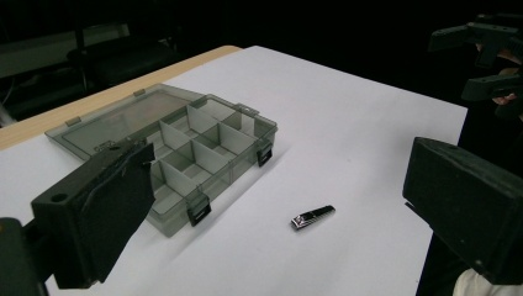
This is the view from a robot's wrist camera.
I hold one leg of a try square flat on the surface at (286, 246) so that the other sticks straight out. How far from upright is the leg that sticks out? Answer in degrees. 0
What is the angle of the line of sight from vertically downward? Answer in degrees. 50
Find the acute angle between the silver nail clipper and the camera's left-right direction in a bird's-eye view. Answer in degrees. 28
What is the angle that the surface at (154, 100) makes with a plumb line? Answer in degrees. 89
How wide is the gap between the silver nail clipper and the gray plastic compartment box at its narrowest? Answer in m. 0.078
